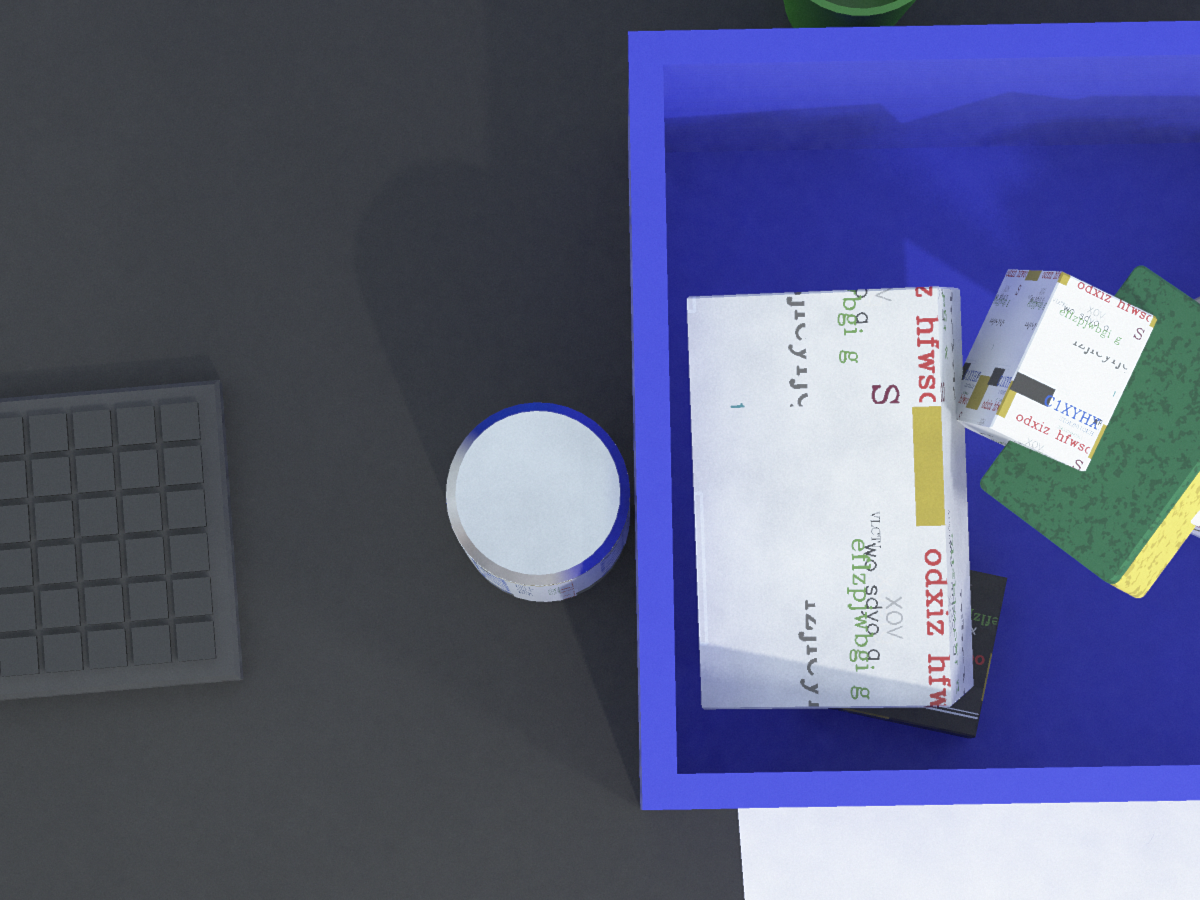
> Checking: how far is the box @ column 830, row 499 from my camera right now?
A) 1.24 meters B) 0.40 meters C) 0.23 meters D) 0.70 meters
A) 1.24 meters
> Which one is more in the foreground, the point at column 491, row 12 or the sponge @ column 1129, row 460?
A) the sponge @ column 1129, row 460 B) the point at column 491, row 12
A) the sponge @ column 1129, row 460
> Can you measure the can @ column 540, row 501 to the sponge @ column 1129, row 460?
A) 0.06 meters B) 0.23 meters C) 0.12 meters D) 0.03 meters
B) 0.23 meters
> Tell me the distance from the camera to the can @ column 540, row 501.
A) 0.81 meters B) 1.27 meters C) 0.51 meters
B) 1.27 meters
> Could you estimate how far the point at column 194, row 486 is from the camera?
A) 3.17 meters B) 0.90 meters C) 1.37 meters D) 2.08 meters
C) 1.37 meters
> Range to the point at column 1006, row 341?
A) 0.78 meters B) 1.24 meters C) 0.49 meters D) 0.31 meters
B) 1.24 meters
